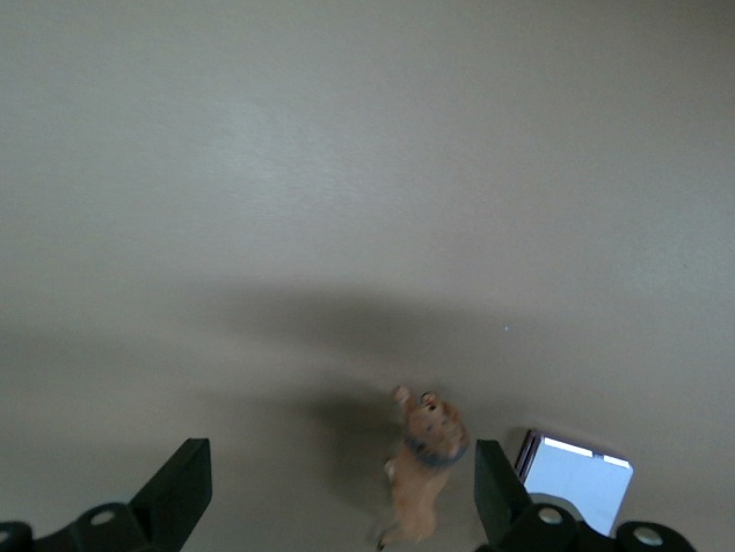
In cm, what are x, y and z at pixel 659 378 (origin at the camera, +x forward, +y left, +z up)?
(30.1, -19.9, -7.0)

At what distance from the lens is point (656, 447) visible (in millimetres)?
305

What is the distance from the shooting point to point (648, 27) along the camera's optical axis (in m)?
0.28

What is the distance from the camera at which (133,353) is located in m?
0.28

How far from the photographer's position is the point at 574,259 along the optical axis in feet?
0.95

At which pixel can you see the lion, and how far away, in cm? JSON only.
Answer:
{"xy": [422, 478], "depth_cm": 24.4}

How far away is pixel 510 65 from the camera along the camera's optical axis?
274 millimetres

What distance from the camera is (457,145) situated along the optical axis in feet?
0.91

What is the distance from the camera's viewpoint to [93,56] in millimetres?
260

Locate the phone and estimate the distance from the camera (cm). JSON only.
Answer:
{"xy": [579, 480], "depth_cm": 29.1}

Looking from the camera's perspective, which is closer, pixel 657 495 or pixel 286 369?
pixel 286 369

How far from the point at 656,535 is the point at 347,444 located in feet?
0.72

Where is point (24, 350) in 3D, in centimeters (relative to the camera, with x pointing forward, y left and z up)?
(27.3, 20.9, -4.6)

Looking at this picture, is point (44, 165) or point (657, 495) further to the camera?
point (657, 495)

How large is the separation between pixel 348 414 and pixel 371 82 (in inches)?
8.17

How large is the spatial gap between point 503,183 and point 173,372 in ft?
0.78

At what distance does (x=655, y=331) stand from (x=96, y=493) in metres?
0.38

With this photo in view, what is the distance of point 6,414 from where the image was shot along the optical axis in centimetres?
27.6

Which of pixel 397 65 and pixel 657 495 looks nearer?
pixel 397 65
